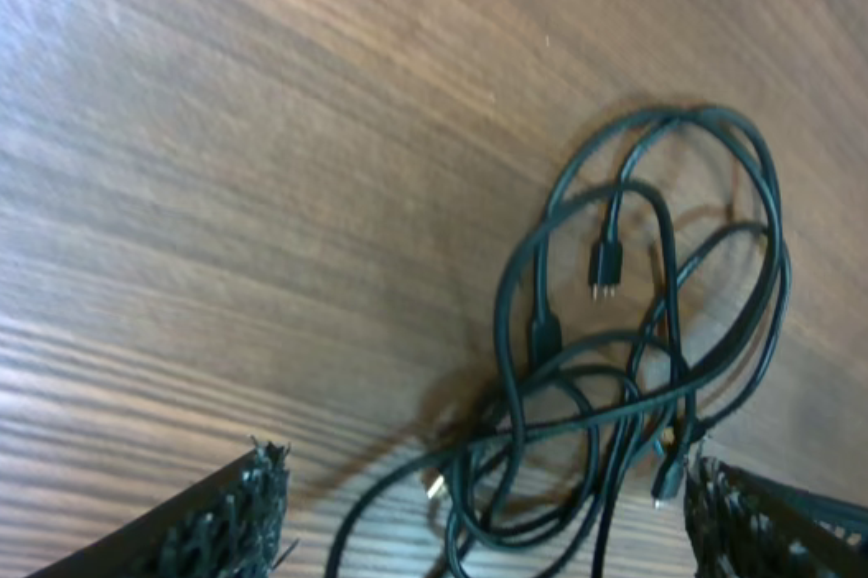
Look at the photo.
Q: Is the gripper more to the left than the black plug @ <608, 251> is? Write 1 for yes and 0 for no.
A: 1
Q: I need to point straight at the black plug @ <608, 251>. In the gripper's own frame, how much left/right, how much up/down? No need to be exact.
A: right 0.05 meters, then down 0.02 meters
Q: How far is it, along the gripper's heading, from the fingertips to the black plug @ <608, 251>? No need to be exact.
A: 0.16 meters
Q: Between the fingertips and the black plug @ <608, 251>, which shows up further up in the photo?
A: the black plug @ <608, 251>
